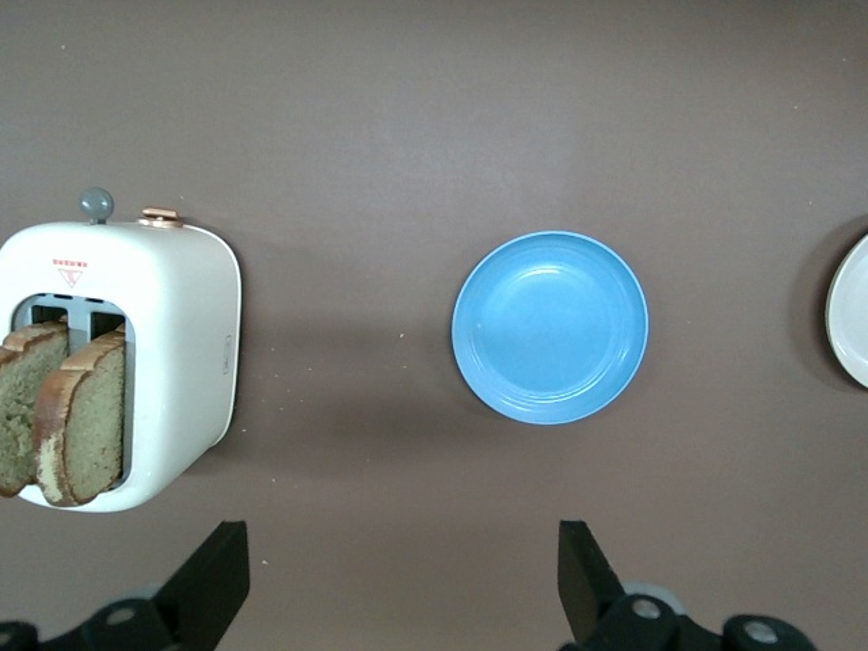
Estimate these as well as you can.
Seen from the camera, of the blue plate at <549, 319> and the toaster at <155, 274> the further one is the blue plate.
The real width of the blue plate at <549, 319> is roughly 0.20 m.
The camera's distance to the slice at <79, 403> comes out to 0.33 m.
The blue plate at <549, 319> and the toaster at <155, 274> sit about 0.36 m from each other.
